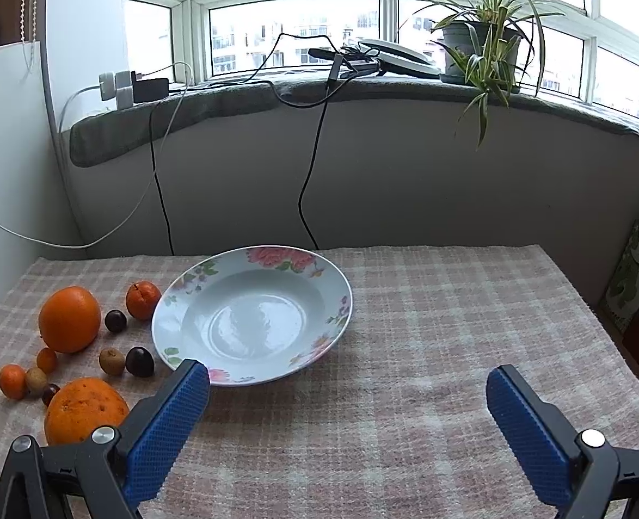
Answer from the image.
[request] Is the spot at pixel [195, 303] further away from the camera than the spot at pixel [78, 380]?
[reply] yes
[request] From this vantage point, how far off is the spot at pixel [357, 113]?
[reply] 17.5 in
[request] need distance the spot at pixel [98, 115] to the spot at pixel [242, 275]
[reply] 17.0 in
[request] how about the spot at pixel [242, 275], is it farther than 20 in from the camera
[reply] no
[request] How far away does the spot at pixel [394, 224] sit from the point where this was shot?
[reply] 20.8 in
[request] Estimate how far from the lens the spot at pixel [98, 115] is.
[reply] 18.1 in
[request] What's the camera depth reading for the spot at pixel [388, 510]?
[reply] 6.2 in
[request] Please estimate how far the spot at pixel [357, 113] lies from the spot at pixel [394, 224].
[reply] 7.4 in
